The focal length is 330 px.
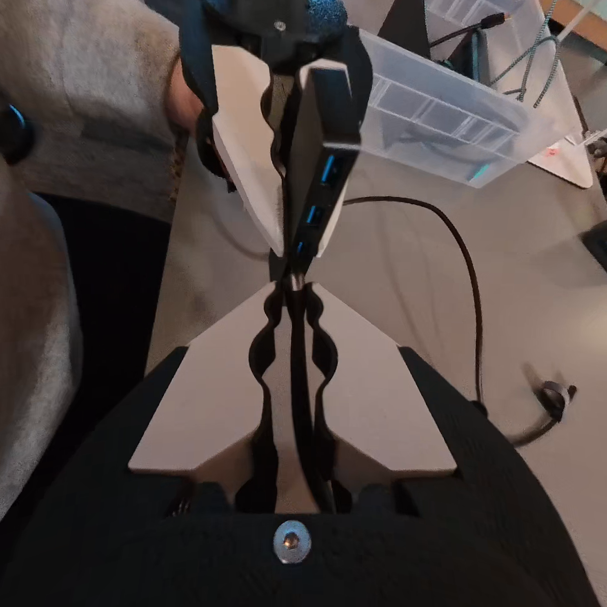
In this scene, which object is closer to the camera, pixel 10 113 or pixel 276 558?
pixel 276 558

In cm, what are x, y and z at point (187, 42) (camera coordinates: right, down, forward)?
(-5.2, -11.4, 14.8)

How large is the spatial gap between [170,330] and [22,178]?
103.4 cm

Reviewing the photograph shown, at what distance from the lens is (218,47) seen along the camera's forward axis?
151 millimetres

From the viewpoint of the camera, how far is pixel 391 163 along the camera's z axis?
361mm

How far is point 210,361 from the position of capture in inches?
3.52

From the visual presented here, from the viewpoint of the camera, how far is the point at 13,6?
19.7 cm

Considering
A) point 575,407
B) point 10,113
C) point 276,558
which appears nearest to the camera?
point 276,558

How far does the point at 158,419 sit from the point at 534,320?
1.306ft

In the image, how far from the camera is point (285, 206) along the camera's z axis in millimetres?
131

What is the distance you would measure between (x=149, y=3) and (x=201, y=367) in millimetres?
1732

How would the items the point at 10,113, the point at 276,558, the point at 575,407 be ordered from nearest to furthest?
1. the point at 276,558
2. the point at 575,407
3. the point at 10,113

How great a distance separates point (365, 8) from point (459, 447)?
497mm

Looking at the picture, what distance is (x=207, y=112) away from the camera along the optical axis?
14.1cm

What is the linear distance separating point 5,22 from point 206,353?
0.859 feet

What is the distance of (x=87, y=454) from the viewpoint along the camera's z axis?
0.065 meters

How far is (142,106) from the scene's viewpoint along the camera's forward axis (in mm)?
227

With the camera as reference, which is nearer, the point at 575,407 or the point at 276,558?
the point at 276,558

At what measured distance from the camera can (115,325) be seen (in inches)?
13.60

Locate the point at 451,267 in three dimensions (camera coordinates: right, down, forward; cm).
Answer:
(15.0, -3.5, 34.0)

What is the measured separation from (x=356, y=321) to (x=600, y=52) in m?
0.990

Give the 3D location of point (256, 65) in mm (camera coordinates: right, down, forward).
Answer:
(-21, -106, 152)
